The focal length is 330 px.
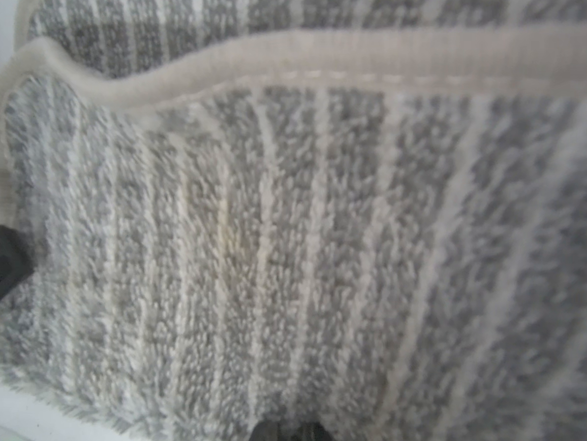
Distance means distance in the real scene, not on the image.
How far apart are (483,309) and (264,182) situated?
0.055m

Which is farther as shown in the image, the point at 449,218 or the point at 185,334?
the point at 185,334

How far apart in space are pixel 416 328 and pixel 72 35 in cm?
11.5

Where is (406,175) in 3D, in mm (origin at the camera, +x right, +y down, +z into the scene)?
(23, -8, 69)

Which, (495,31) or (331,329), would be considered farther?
(331,329)

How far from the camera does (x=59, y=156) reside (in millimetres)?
102

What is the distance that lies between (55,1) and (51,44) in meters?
0.010

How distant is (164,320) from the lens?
0.327 feet

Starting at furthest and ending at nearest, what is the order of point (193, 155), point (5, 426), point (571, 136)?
1. point (5, 426)
2. point (193, 155)
3. point (571, 136)

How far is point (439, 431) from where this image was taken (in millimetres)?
78

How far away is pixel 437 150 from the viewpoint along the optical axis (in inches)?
2.56

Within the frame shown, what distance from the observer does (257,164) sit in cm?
7.8

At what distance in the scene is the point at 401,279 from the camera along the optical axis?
0.247 ft

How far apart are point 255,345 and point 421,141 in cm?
6.5

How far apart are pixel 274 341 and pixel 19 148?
3.93 inches

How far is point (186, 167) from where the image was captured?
0.275ft

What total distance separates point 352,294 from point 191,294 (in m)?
0.047

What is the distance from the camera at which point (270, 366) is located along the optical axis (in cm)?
9.2

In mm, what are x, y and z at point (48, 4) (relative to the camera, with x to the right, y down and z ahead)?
(-68, -55, 96)

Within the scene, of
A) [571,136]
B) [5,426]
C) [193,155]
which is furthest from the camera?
[5,426]

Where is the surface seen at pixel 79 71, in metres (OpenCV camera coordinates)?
(-0.057, -0.037, 0.092)

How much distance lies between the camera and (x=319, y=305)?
3.29 inches

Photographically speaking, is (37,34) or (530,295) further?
(37,34)
